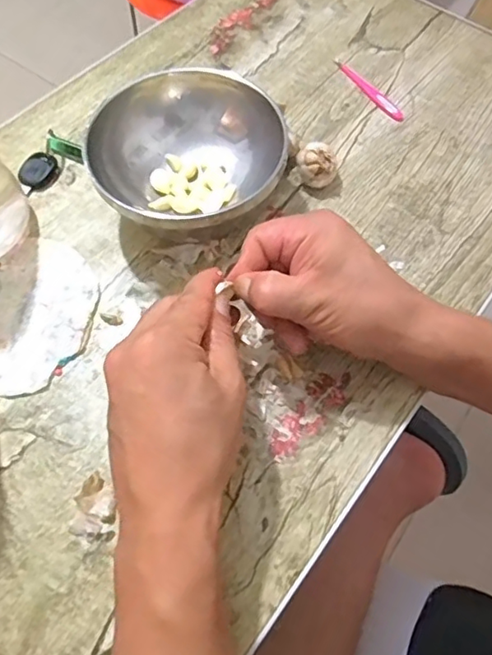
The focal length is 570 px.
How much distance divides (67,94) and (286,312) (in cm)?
33.7

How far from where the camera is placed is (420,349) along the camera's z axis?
338 mm

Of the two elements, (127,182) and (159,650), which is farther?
(127,182)

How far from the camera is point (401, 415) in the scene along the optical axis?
384 millimetres

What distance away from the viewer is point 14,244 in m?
0.459

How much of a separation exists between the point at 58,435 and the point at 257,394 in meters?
0.131

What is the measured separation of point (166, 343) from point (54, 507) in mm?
147

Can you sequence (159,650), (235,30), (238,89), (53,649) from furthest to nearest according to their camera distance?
1. (235,30)
2. (238,89)
3. (53,649)
4. (159,650)

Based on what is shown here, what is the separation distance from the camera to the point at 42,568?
35.9cm

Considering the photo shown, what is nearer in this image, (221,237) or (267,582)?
(267,582)

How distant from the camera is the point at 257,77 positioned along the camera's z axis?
53.4 centimetres

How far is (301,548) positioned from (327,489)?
0.038 meters

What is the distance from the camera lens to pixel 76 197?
47.6 centimetres

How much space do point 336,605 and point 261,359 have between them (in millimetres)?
232

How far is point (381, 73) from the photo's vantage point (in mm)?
534

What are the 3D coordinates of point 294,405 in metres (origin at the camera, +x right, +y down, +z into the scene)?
(0.034, 0.051, 0.391)

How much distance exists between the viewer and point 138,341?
303 mm

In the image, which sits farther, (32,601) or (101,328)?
(101,328)

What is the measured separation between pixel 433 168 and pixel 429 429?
272 millimetres

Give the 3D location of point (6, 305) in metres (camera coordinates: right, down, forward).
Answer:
(-0.172, -0.018, 0.430)

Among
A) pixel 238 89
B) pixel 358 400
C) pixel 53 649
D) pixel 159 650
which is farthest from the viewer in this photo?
pixel 238 89

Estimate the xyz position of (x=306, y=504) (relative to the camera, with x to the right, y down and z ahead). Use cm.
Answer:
(3.9, 10.8, 36.5)

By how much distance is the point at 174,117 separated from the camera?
43.3 cm
